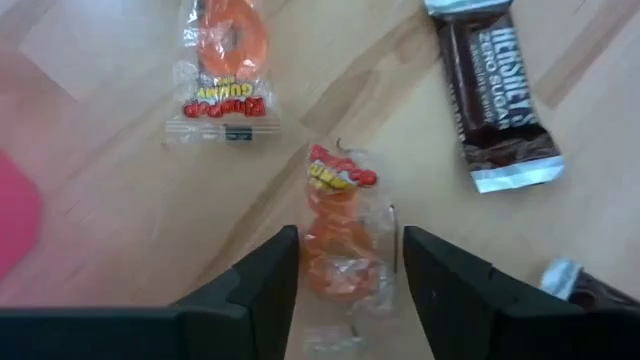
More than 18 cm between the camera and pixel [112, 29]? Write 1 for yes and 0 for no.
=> 0
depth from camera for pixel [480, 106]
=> About 11.0 cm from the camera.
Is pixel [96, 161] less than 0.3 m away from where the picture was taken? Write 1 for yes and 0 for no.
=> 1
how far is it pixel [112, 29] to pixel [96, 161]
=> Close to 4.9 cm.
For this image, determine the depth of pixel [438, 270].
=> Pixel [438, 270] sits about 8.0 cm away.
